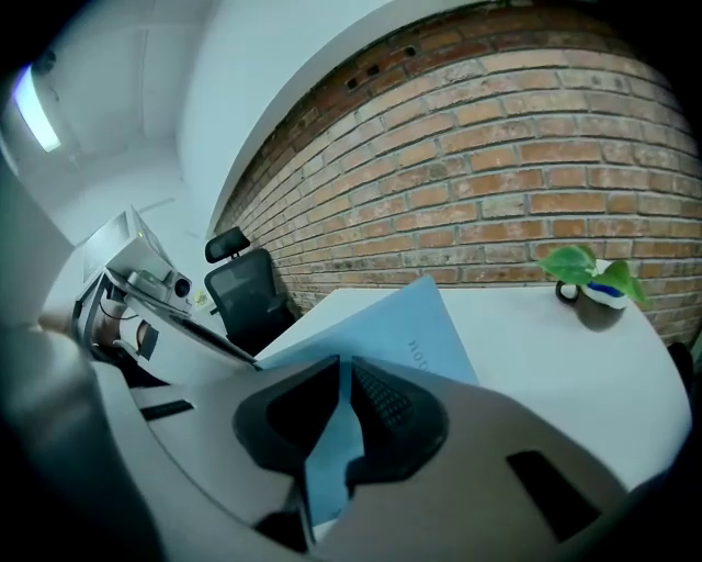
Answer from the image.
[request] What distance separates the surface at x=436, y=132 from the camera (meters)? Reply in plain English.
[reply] Close to 0.308 meters.
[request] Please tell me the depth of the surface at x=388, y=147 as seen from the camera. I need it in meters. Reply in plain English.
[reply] 0.392 meters or so.
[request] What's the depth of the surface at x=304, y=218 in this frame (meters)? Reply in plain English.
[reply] Roughly 0.721 meters from the viewpoint.
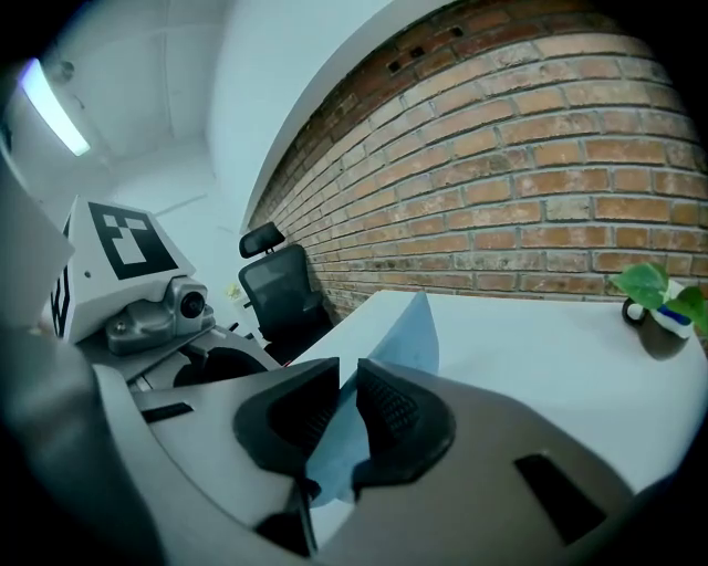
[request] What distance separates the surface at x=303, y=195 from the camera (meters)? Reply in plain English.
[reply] Close to 0.823 meters.
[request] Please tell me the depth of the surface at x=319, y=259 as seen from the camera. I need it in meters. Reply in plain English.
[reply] 0.999 meters or so.
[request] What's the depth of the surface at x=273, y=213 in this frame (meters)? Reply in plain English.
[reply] Roughly 1.218 meters from the viewpoint.
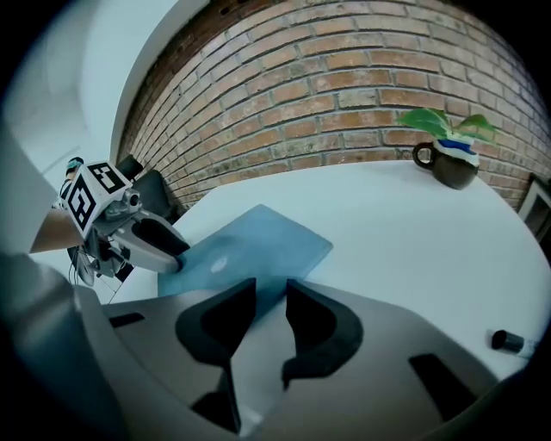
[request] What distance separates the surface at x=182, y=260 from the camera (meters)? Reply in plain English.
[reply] Close to 0.169 meters.
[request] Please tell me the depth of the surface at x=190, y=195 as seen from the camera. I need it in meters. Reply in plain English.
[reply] 0.786 meters or so.
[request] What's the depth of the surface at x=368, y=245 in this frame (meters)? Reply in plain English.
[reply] Roughly 0.118 meters from the viewpoint.
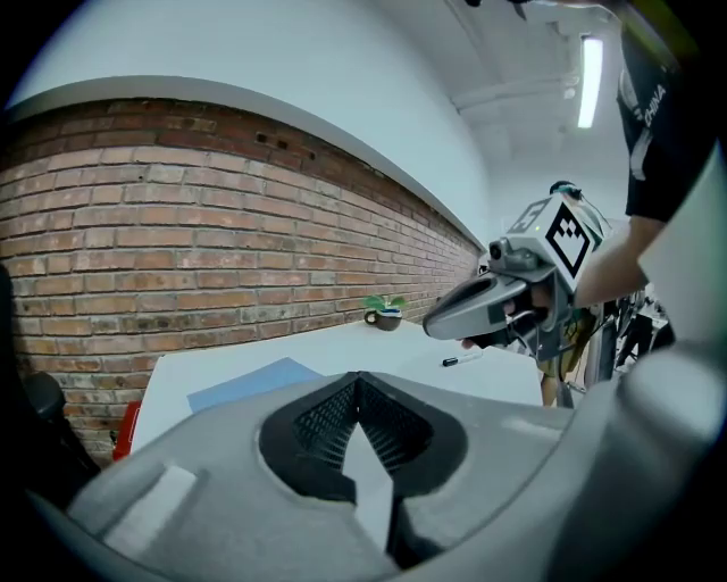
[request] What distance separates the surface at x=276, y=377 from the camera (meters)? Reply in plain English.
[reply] Close to 0.287 meters.
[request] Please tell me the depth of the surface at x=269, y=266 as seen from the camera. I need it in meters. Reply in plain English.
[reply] 0.523 meters or so.
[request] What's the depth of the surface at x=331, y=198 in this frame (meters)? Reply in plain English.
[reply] Roughly 0.640 meters from the viewpoint.
